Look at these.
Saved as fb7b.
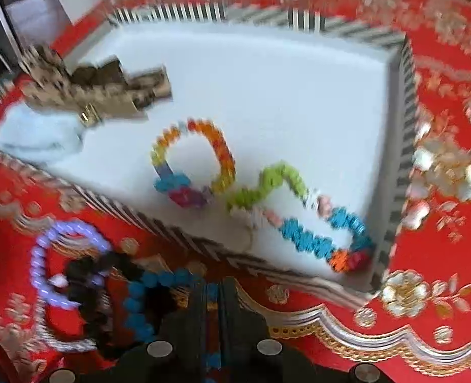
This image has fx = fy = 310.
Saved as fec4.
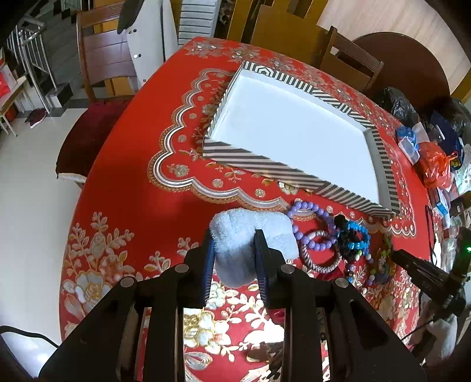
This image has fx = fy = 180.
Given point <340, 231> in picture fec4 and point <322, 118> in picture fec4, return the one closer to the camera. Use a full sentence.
Measured from the camera, the closer of point <340, 231> in picture fec4 and point <322, 118> in picture fec4 is point <340, 231> in picture fec4.
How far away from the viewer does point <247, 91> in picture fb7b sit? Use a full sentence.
Point <247, 91> in picture fb7b appears at a camera distance of 248mm.
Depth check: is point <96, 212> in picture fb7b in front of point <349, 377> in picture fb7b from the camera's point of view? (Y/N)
N
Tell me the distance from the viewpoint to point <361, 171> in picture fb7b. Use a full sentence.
Seen from the camera, point <361, 171> in picture fb7b lies at a depth of 194mm.
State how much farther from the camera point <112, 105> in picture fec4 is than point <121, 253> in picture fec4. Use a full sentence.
Seen from the camera, point <112, 105> in picture fec4 lies further off than point <121, 253> in picture fec4 by about 461mm.
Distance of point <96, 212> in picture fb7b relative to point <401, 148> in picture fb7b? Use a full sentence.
From point <401, 148> in picture fb7b to point <96, 212> in picture fb7b it is 210mm.
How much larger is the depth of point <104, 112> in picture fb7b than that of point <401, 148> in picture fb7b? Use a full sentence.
The distance from the camera to point <104, 112> in picture fb7b exceeds that to point <401, 148> in picture fb7b by 67mm.
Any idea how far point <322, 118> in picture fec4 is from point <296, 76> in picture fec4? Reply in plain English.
Straight-line distance, point <322, 118> in picture fec4 to point <296, 76> in picture fec4: 168mm.
